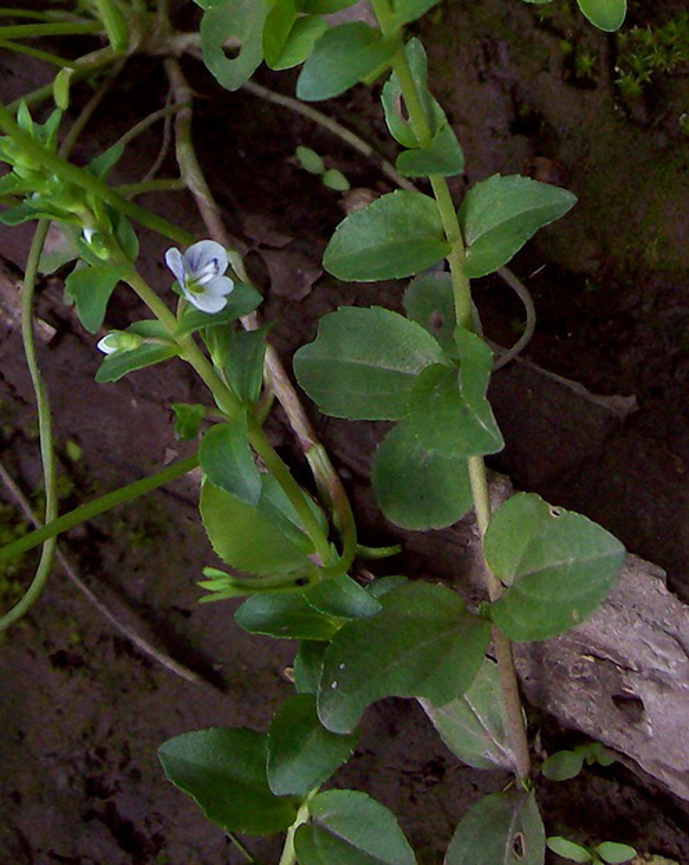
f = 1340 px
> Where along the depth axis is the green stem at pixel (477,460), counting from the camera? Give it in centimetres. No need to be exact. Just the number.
13
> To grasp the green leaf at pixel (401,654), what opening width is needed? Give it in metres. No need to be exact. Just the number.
0.01
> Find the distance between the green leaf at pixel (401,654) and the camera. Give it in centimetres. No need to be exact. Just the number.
12
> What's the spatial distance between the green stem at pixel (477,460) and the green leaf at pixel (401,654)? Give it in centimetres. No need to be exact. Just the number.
2
